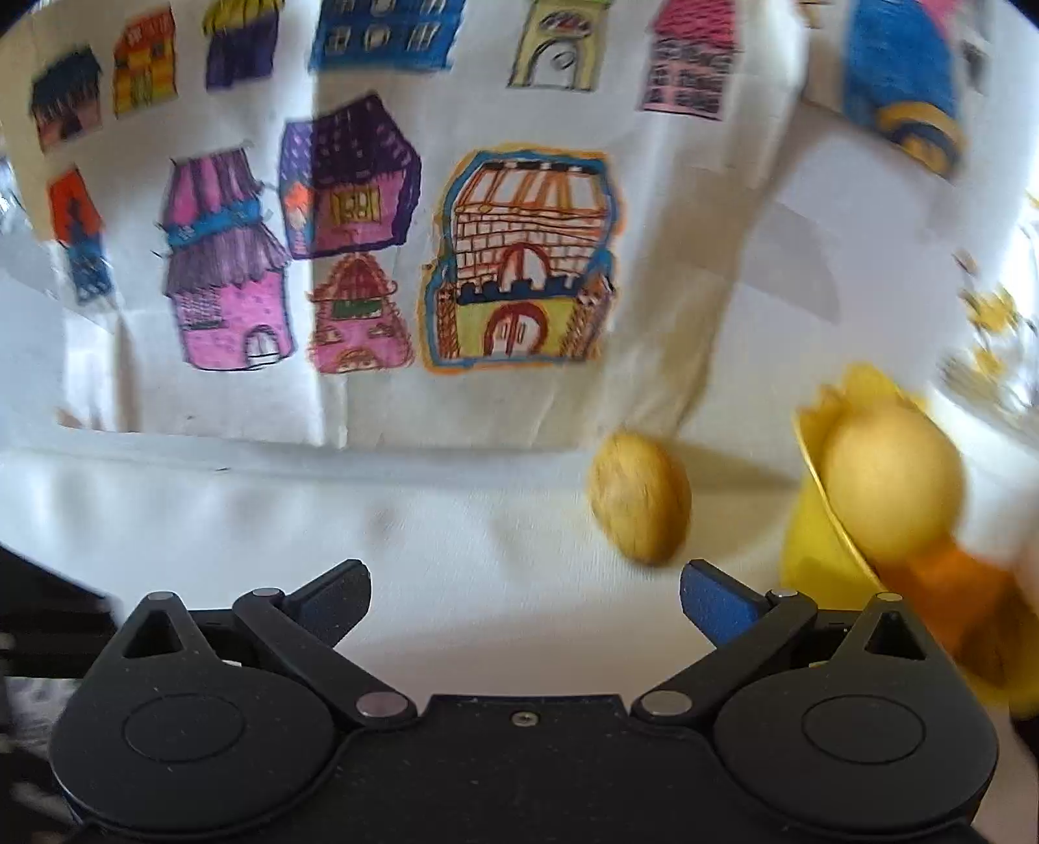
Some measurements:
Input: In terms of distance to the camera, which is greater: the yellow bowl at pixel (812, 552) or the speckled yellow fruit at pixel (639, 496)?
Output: The more distant is the speckled yellow fruit.
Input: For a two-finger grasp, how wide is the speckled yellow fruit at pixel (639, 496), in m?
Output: Maybe 0.057 metres.
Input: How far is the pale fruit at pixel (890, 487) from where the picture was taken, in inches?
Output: It's about 5.1 inches away.
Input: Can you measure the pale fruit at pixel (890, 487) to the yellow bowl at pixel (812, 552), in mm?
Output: Best guess: 67 millimetres.
